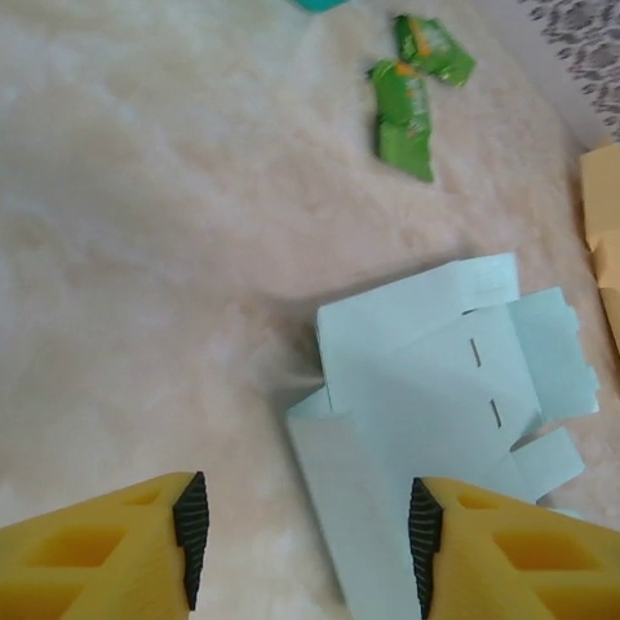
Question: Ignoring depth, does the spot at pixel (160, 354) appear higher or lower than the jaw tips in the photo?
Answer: In the photo, the spot at pixel (160, 354) appears higher than the jaw tips.

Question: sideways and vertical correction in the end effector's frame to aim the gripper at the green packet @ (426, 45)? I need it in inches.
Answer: Move 3.4 inches right and 3.4 inches up.

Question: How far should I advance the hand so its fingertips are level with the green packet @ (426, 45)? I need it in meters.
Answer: Around 0.358 meters forward.

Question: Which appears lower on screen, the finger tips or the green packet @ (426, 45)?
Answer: The finger tips are lower in the shot.

